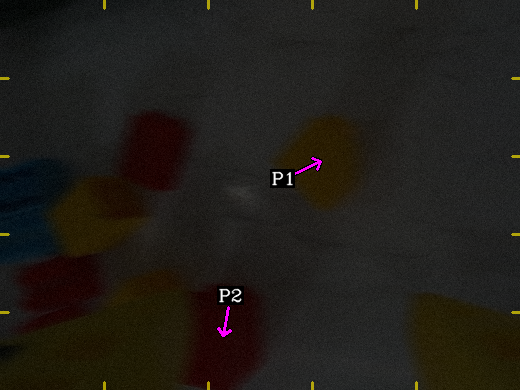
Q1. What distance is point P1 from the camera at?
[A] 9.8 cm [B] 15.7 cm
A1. B

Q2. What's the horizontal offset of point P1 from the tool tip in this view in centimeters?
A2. 0.8 cm to the right

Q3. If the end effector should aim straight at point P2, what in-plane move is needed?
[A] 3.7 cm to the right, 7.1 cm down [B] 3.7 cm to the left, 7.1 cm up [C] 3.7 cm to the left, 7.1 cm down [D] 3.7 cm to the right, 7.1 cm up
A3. C

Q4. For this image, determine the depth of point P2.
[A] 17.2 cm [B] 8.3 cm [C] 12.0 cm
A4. A

